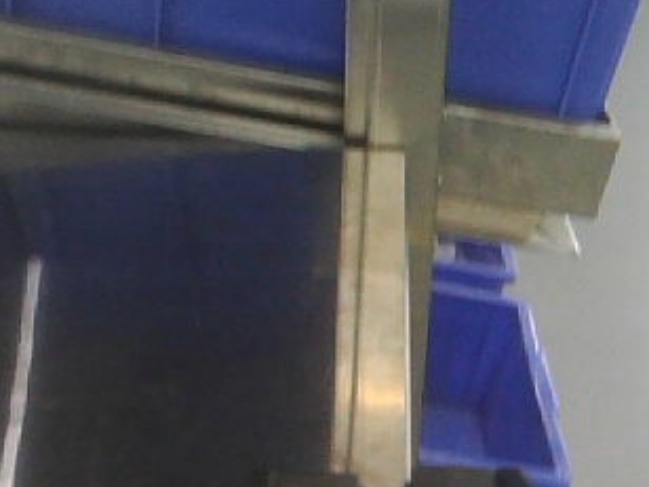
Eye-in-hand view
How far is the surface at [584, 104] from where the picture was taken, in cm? ~75.3 cm
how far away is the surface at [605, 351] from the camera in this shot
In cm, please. ~192.5 cm
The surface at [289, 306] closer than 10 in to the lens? No
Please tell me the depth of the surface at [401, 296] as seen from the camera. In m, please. ~0.525 m
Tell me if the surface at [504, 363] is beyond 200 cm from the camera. No
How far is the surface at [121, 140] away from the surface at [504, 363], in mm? ~618 mm
